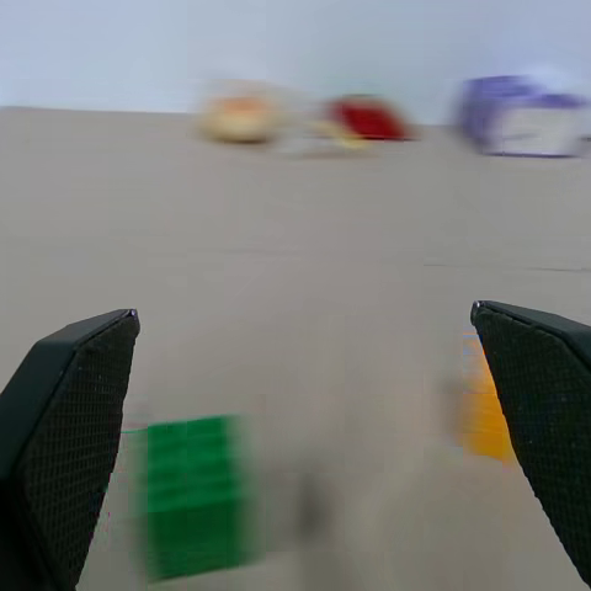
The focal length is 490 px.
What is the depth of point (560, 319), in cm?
8.3
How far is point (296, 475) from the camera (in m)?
0.181
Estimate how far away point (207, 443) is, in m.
0.155
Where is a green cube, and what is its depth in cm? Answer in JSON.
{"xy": [193, 501], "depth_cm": 14.0}
